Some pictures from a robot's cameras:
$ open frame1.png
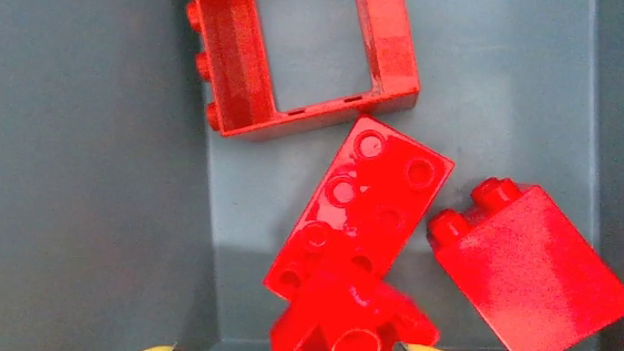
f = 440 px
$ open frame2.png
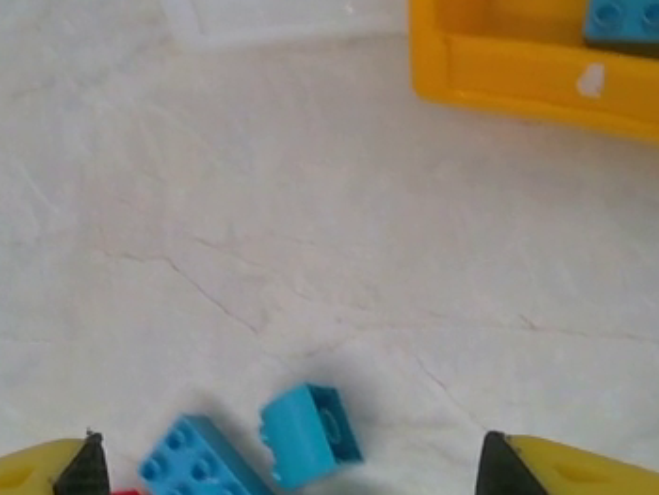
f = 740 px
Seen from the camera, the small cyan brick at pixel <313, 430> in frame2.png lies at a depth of 263 millimetres.
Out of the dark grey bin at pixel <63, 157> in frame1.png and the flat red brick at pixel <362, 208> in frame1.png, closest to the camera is the dark grey bin.
